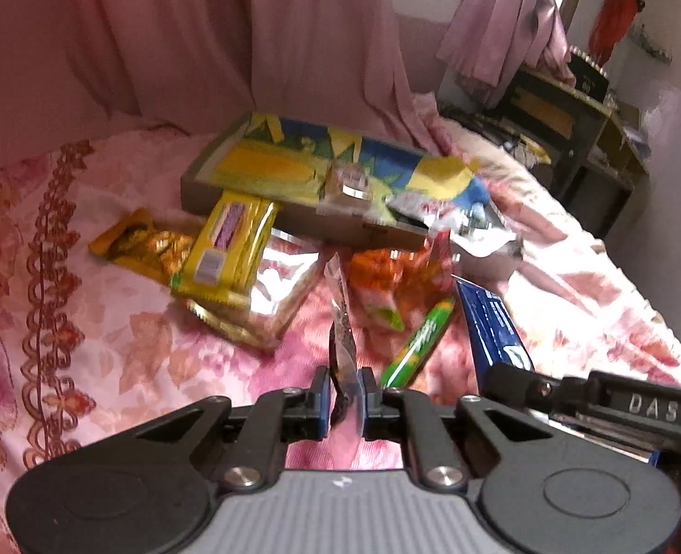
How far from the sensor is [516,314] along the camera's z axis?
0.357 meters

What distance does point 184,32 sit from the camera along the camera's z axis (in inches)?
16.11

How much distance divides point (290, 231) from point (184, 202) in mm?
110

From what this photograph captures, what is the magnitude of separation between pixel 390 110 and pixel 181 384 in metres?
0.628

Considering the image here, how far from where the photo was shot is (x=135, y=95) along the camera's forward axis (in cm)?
42.2

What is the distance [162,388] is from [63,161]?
0.336 meters

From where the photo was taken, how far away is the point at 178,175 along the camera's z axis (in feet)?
1.164

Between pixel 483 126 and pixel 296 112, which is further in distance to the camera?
pixel 483 126

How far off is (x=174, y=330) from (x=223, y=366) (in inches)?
1.81

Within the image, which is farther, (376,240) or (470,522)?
(376,240)

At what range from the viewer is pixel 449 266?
0.313 meters

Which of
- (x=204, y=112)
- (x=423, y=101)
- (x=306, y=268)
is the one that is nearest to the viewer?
(x=306, y=268)

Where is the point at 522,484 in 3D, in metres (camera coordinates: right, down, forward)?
(0.034, 0.039, 0.050)

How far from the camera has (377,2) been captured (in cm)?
46.4

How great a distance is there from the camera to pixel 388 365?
25.6 centimetres

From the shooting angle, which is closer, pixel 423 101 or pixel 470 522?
pixel 470 522

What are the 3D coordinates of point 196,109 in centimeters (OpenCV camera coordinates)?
(-24.0, -28.2, 49.4)

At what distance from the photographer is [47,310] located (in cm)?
18.5

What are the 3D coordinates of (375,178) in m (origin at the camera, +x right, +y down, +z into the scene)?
(0.049, -0.137, 0.468)

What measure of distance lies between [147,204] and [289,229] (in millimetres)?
144

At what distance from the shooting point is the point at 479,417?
7.8cm

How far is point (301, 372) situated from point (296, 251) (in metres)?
0.105

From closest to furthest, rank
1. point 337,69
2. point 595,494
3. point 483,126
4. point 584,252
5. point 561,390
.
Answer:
point 595,494
point 561,390
point 584,252
point 337,69
point 483,126
